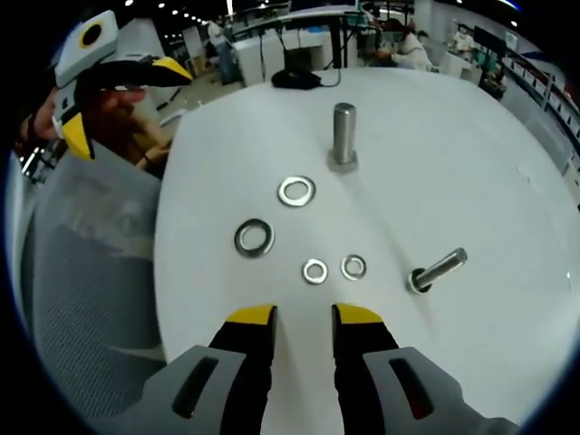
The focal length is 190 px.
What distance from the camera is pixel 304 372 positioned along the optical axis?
0.102 metres

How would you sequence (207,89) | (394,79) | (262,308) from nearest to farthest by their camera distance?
(262,308) < (394,79) < (207,89)

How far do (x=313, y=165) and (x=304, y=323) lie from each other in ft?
0.493

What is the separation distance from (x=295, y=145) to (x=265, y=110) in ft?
0.414

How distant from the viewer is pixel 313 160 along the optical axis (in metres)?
0.198

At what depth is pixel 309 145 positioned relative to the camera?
0.213 metres

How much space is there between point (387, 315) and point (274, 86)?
1.448 feet

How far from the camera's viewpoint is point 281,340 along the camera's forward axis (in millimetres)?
116

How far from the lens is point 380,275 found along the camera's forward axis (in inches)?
5.13

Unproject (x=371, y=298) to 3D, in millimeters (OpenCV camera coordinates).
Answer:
(53, 56, 123)

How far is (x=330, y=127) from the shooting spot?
22.9 cm

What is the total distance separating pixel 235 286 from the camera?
0.140 m

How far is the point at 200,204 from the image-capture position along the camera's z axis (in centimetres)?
18.9

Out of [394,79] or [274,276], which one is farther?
[394,79]

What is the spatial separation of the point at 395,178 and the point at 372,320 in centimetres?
14.8

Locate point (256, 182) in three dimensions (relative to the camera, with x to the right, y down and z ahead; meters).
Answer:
(-0.042, -0.040, 0.193)

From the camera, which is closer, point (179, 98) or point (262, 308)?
point (262, 308)

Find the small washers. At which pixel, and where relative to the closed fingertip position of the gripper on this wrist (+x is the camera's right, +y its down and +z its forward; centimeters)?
(316,270), offset (1.1, -2.5, 1.4)
